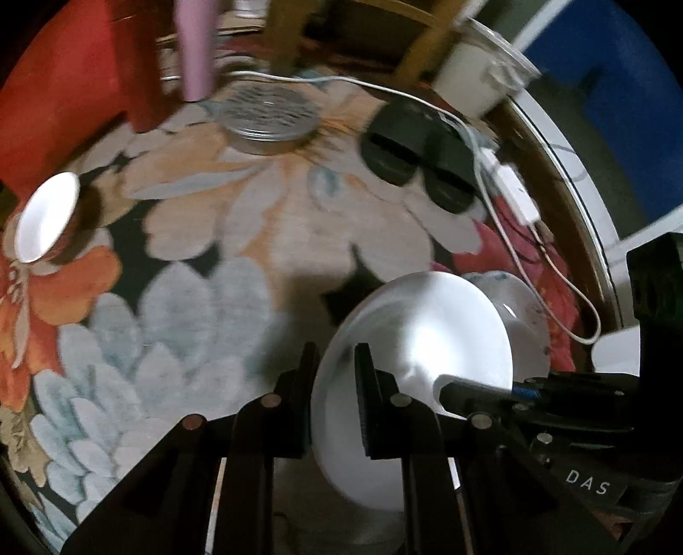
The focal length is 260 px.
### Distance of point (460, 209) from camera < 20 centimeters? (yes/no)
No

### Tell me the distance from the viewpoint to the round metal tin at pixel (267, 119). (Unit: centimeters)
27.2 centimeters

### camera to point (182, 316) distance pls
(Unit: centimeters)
21.4 centimeters

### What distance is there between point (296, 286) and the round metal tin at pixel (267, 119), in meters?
0.212 meters

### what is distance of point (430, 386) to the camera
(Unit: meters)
0.144 meters

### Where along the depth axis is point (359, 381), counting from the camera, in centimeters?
9.6 centimeters

